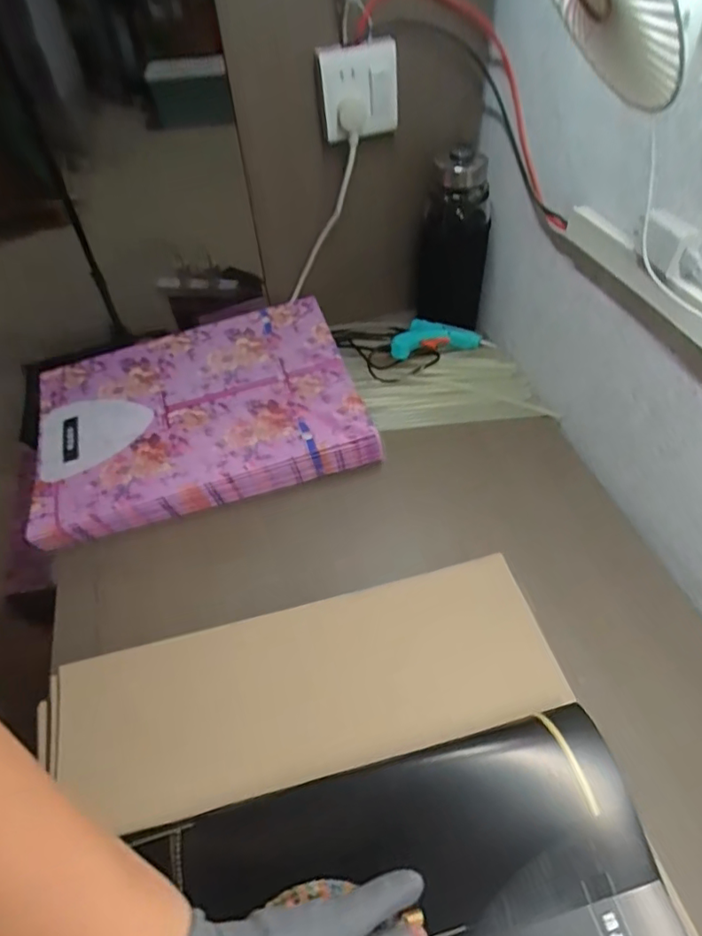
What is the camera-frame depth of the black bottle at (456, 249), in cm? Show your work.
Opposite edges: (467, 144), (441, 323)
Real span across the line of sight ≈ 24.4 cm
Span in the image = √((467 − 441)² + (323 − 144)²) = 181 px
Focal length ≈ 560 px
Depth = focal length × real span ÷ span in the image = 560 × 24.4 ÷ 181 = 75.5 cm
